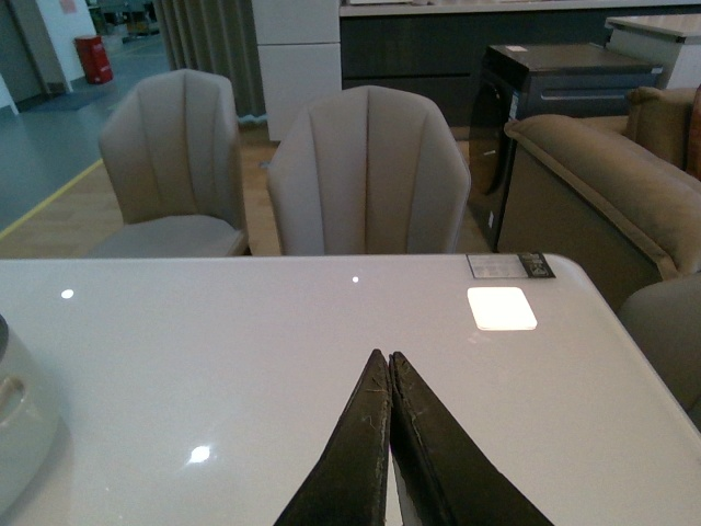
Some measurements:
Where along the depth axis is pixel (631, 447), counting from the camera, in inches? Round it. 19
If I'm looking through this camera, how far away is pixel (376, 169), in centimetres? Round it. 106
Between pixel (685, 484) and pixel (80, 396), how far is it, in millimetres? 677
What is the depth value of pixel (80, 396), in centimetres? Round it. 52
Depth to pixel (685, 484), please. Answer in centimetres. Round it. 44
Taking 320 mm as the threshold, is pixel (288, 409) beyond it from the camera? yes
